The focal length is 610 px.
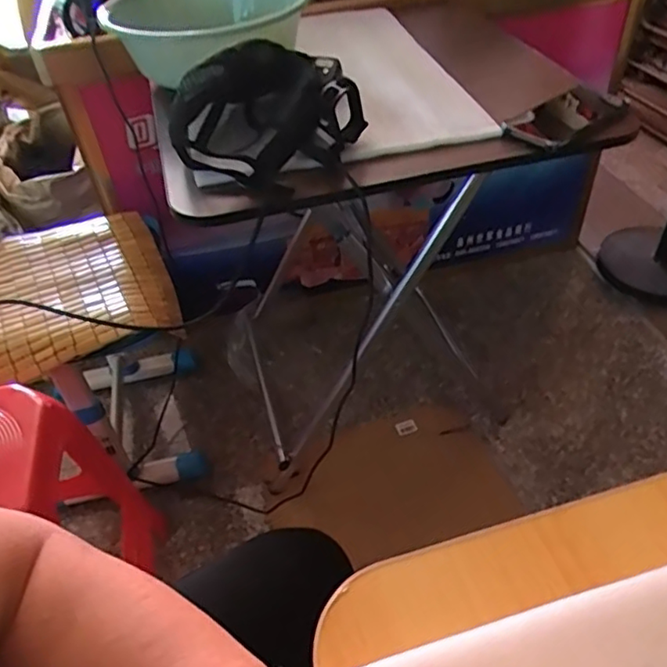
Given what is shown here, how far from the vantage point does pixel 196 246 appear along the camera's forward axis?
1.379 meters

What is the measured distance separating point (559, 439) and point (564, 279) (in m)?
0.525

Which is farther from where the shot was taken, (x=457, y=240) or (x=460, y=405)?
(x=457, y=240)

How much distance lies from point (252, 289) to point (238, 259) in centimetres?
9.0

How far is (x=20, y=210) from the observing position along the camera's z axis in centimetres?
142.4

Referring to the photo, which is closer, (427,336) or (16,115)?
(427,336)

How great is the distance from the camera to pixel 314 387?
1.363 metres

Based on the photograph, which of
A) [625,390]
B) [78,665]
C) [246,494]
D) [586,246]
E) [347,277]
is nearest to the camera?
[78,665]

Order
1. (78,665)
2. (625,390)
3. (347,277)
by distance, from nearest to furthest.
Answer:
1. (78,665)
2. (625,390)
3. (347,277)

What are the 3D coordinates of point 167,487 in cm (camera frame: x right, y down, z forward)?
(-33.6, 31.0, 122.3)

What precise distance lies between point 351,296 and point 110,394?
2.054 feet

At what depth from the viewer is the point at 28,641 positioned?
0.271 m

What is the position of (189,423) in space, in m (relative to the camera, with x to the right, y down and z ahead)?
(-0.321, 0.201, 1.345)

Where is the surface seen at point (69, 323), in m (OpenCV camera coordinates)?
(-0.397, -0.015, 0.911)

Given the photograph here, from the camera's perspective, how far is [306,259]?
4.679ft

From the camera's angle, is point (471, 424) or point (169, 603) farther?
point (471, 424)

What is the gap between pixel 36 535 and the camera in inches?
11.87

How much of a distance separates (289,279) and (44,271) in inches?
21.79

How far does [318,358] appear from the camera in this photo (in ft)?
4.566

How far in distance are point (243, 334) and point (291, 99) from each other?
2.692ft

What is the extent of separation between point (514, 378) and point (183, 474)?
2.472ft

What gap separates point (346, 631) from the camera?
333mm

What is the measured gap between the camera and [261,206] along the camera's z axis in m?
0.686
